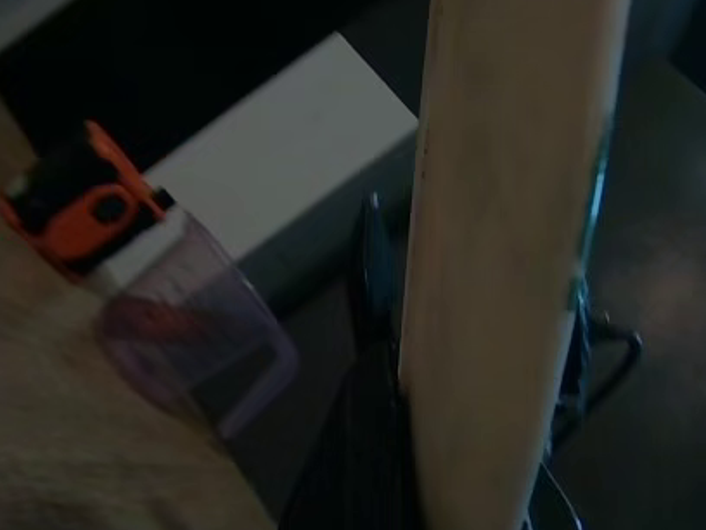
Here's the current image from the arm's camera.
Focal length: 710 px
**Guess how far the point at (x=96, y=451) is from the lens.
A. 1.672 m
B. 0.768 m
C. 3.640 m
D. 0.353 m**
D. 0.353 m

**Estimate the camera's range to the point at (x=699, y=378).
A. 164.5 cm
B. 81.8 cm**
B. 81.8 cm

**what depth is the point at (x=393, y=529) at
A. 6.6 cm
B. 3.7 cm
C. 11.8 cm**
A. 6.6 cm

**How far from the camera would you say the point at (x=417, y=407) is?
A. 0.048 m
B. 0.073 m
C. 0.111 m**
B. 0.073 m

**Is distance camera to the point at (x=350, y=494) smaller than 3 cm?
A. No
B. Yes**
A. No

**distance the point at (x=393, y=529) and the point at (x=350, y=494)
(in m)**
0.006 m

